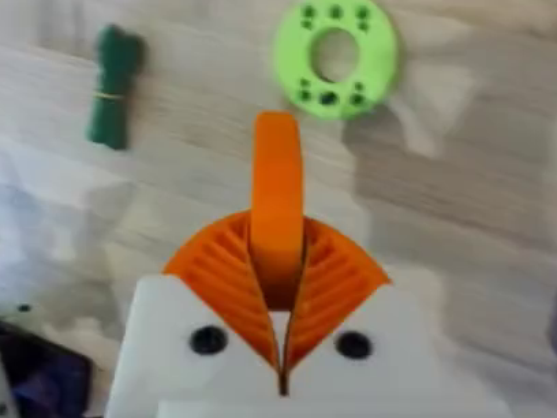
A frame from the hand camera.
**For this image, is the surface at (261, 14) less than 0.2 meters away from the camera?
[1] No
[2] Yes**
[1]

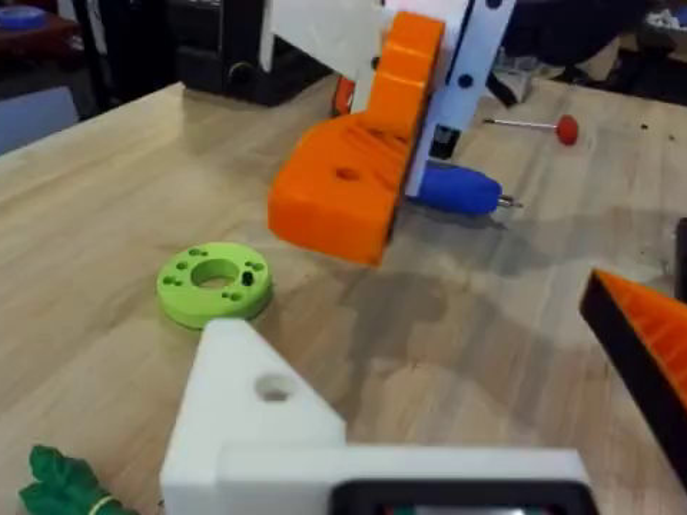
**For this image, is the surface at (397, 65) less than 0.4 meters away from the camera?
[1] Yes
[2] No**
[1]

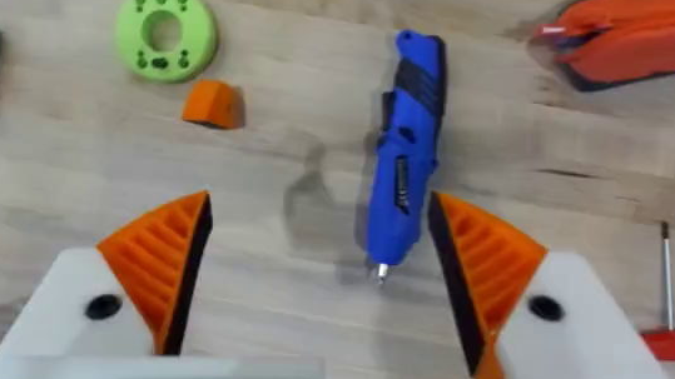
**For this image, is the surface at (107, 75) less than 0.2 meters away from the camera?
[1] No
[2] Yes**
[1]

